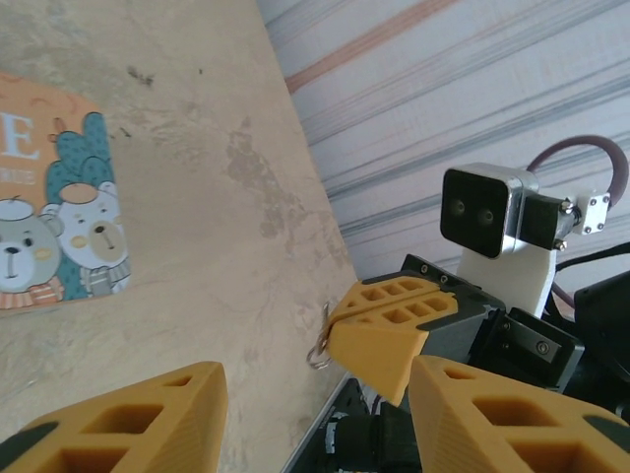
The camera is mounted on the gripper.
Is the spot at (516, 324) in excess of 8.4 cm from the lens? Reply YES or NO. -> YES
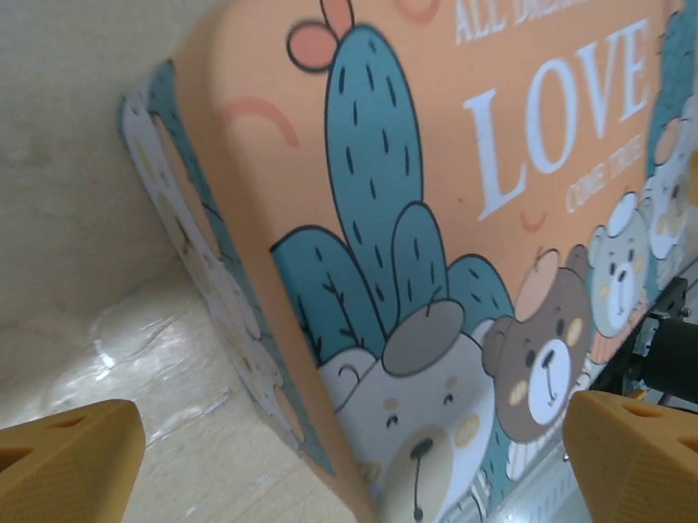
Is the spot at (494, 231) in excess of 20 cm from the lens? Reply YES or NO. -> NO
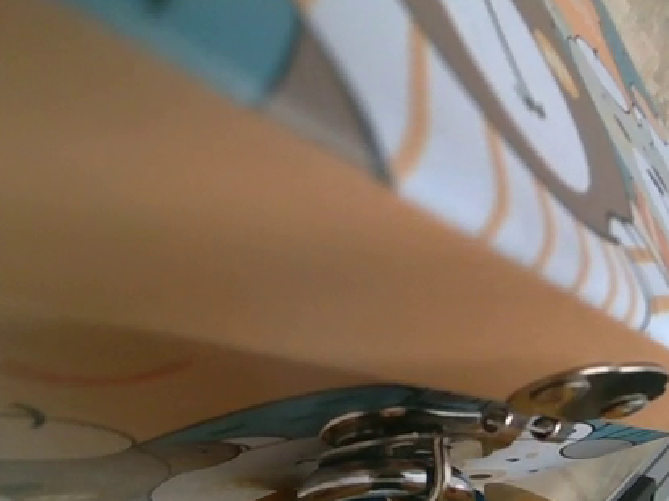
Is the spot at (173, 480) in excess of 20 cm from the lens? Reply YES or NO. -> NO
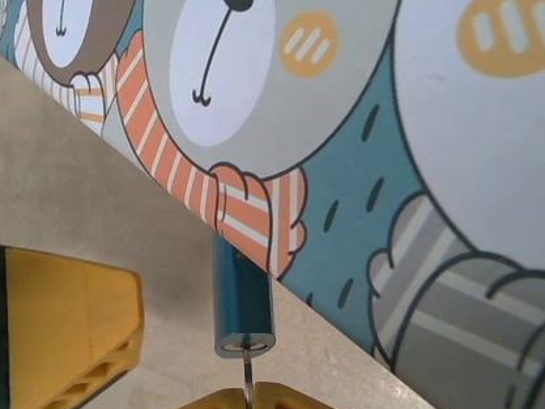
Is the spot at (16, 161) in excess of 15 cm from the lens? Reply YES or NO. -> YES
